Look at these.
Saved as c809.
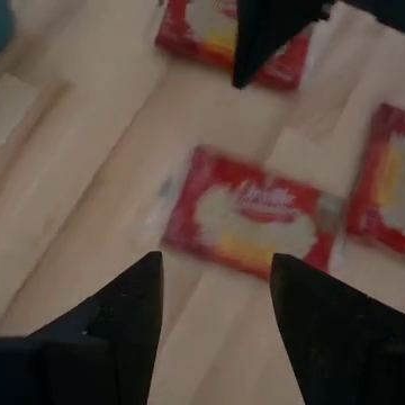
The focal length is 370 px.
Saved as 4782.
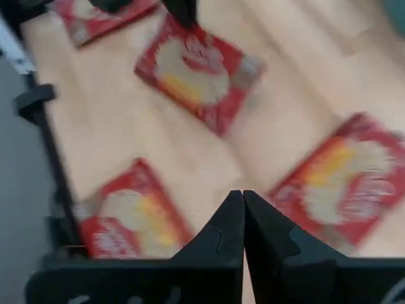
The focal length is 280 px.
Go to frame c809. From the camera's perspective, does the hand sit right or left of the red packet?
left

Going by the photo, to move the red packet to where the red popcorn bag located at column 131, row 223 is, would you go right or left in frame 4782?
left

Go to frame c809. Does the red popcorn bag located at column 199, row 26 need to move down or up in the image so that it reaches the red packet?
down

